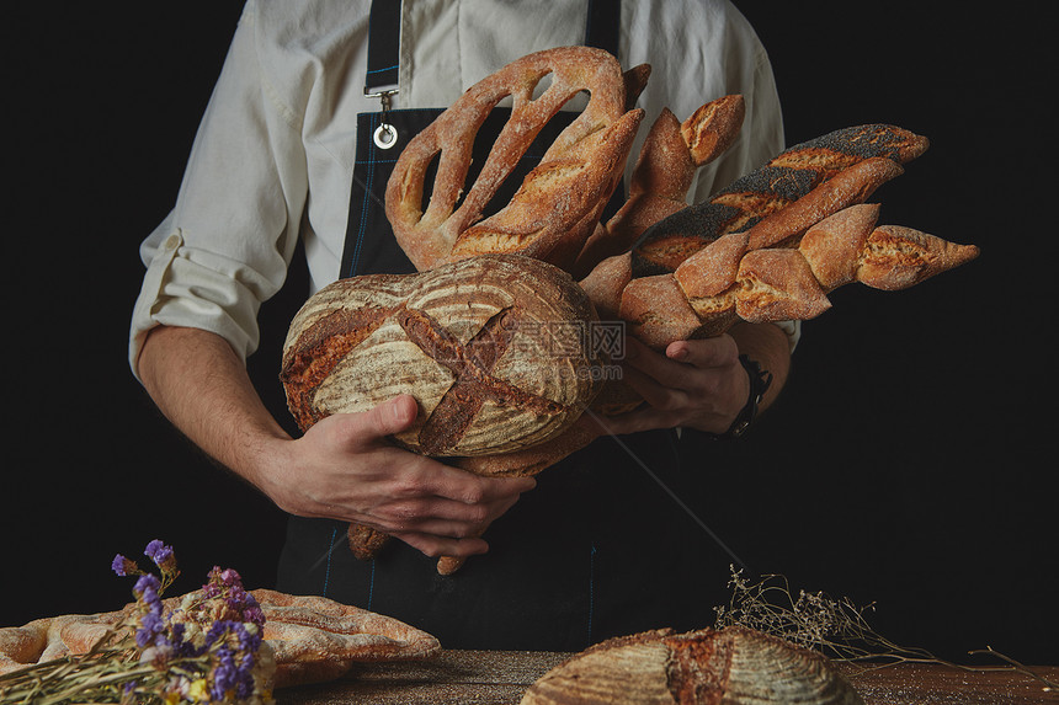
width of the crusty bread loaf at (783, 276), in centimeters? Somewhere near 7.6 centimeters.
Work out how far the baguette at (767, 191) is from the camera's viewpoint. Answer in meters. About 1.068 meters.
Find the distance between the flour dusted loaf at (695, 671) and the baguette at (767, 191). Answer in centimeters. Close to 41.8 centimeters.
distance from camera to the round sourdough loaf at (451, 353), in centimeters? Looks like 100.5 centimeters.
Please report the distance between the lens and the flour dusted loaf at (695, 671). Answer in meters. The flour dusted loaf at (695, 671) sits about 0.833 meters away.
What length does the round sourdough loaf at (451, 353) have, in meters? I'd say 0.247 meters.
